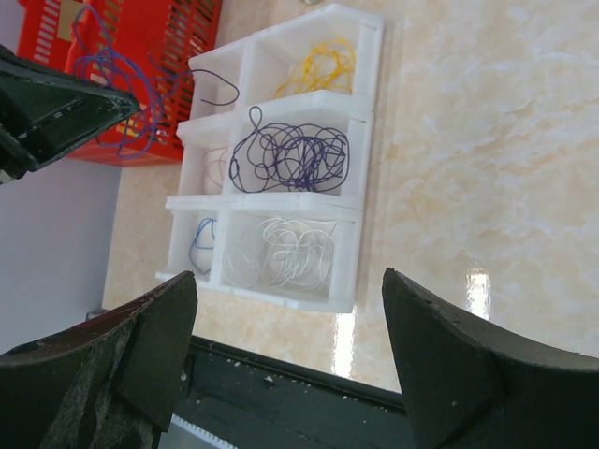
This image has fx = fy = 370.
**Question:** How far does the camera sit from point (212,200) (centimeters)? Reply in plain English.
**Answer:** Approximately 51.0 centimetres.

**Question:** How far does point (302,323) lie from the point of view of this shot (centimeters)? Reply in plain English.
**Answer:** The camera is 48.9 centimetres from point (302,323).

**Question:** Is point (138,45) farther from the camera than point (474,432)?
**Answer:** Yes.

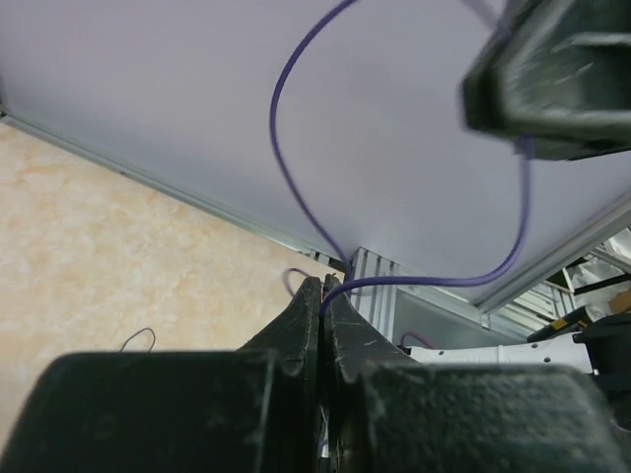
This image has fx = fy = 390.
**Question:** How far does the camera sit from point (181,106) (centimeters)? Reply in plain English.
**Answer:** Approximately 62.7 centimetres.

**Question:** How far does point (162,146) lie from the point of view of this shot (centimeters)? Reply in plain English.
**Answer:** The camera is 69.7 centimetres from point (162,146).

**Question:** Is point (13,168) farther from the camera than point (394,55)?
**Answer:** Yes.

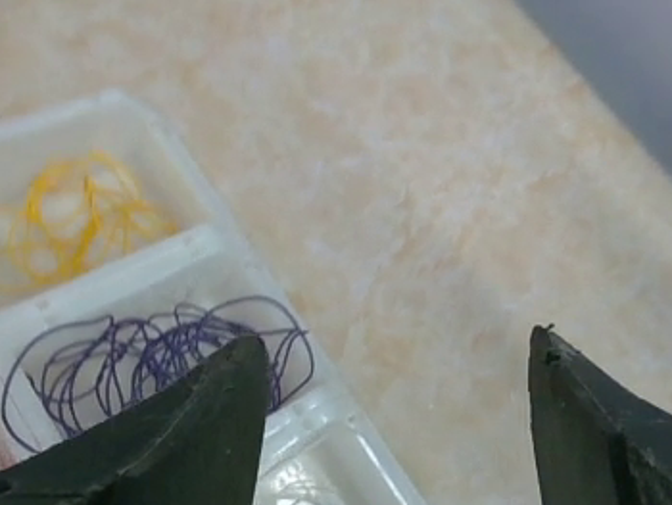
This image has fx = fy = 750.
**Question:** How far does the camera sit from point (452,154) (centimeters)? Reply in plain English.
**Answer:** Approximately 66.6 centimetres.

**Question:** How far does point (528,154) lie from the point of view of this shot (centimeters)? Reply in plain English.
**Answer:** The camera is 69.7 centimetres from point (528,154).

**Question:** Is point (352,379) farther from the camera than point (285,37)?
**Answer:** No.

